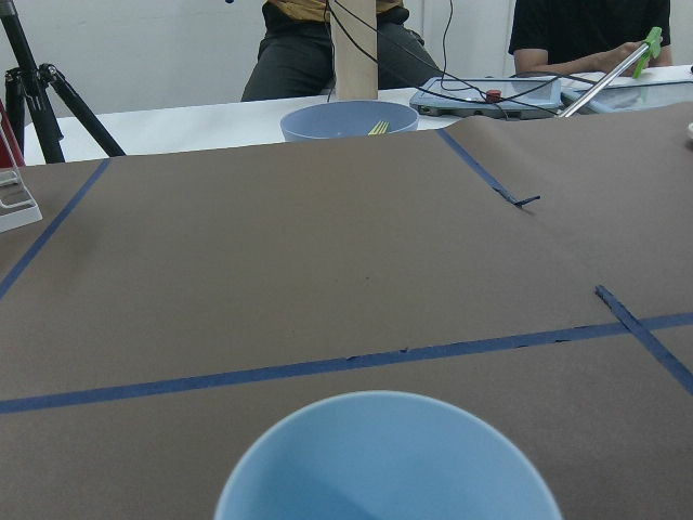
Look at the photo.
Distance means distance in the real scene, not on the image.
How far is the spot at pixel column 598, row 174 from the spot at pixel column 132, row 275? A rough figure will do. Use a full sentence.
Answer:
The actual distance between the spot at pixel column 598, row 174 and the spot at pixel column 132, row 275 is close to 424 millimetres.
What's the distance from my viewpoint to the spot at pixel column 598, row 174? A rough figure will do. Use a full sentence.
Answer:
The estimated depth of the spot at pixel column 598, row 174 from the camera is 482 millimetres.
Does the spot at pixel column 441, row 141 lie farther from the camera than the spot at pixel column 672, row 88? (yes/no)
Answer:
no
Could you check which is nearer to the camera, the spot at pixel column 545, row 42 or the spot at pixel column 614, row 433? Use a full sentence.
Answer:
Comparing the spot at pixel column 545, row 42 with the spot at pixel column 614, row 433, the nearer to the camera is the spot at pixel column 614, row 433.
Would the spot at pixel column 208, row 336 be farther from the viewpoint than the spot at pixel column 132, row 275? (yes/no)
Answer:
no
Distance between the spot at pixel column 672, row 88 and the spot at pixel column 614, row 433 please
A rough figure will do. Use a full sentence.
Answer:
As the crow flies, the spot at pixel column 672, row 88 to the spot at pixel column 614, row 433 is 1056 millimetres.
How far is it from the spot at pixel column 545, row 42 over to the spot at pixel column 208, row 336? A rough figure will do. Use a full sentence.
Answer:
The spot at pixel column 208, row 336 lies at a distance from the spot at pixel column 545, row 42 of about 1541 millimetres.
